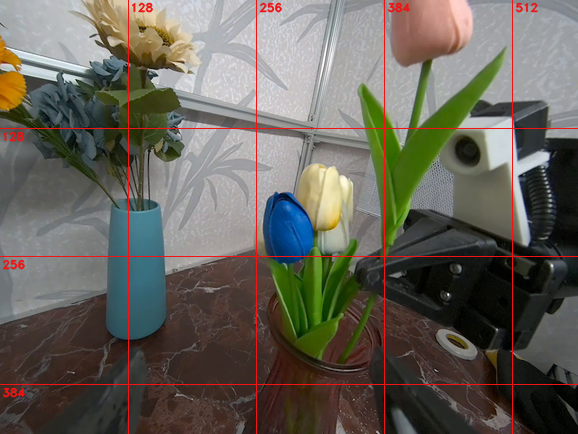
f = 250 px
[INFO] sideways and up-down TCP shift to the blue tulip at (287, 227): 2.0 centimetres right, 1.6 centimetres up
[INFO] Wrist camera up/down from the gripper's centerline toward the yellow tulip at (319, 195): up
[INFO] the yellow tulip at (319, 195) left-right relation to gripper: right
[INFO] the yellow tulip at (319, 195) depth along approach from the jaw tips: 9.2 centimetres
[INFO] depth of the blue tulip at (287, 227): 15.1 centimetres
